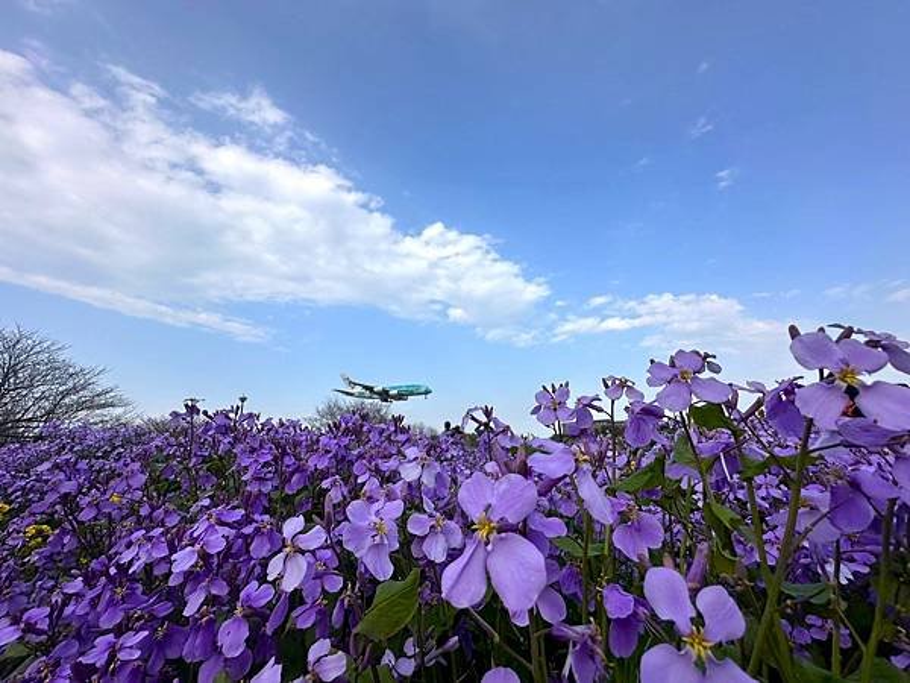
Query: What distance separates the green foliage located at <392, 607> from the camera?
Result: ~21.9 cm.
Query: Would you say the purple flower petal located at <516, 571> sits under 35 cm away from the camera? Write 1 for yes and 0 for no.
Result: 1
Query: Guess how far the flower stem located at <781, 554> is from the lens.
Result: ~20.4 cm.
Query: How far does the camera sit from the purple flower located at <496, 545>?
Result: ~20.3 cm.
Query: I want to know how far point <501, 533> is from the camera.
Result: ~20.5 cm.
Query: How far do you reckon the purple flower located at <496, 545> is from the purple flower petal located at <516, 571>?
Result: ~1.0 cm.
